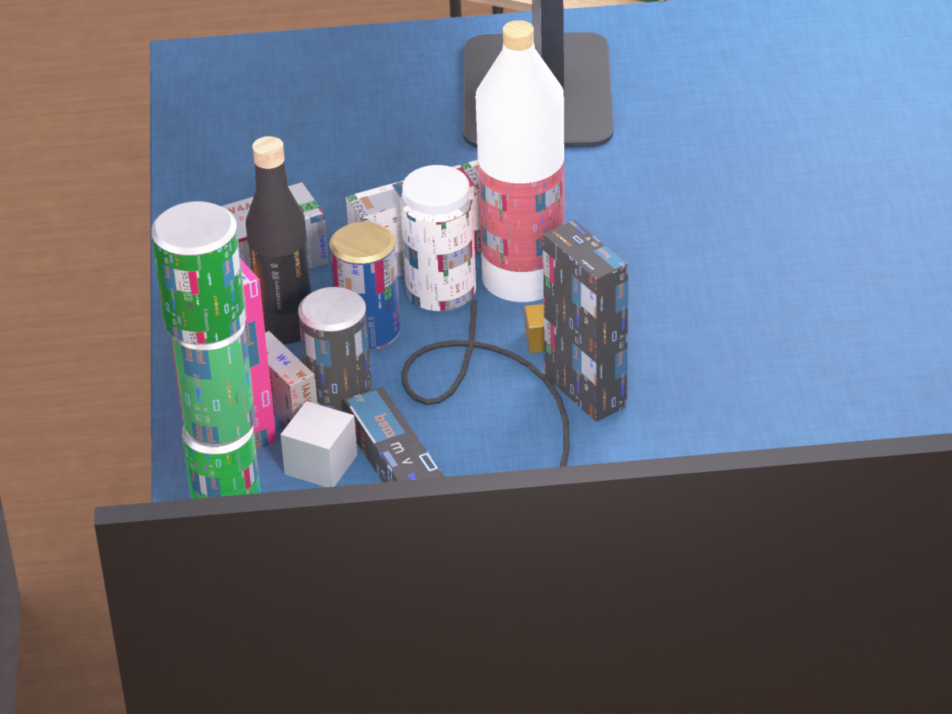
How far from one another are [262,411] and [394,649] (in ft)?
1.471

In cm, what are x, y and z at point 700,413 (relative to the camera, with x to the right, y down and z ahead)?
(22.2, 5.6, 260.9)

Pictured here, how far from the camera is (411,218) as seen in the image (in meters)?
2.666

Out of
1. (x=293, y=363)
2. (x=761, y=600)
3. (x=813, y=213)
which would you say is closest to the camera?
(x=761, y=600)

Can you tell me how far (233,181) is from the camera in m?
2.923

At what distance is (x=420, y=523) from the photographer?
2.087m

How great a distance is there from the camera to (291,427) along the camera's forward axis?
2.532 meters

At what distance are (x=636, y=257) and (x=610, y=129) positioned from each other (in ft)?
0.721

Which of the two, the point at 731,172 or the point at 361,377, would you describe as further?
the point at 731,172

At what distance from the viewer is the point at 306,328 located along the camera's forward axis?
100.40 inches

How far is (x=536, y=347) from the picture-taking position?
2680 mm

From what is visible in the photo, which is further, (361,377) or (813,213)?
(813,213)

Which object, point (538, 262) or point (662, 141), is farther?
point (662, 141)

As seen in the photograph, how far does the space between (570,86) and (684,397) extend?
54.0 cm

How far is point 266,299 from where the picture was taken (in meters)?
2.672

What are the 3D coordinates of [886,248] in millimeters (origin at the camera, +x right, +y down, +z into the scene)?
(437, -115, 2799)

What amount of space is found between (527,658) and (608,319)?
0.443m

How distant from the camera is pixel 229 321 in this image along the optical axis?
2.322 meters

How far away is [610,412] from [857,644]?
18.27 inches

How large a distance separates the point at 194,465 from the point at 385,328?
328 mm

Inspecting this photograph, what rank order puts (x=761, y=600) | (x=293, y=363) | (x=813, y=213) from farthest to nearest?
(x=813, y=213) > (x=293, y=363) > (x=761, y=600)

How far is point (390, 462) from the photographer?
8.246 ft

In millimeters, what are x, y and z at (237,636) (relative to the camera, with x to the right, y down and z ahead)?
(-195, 229, 2151)
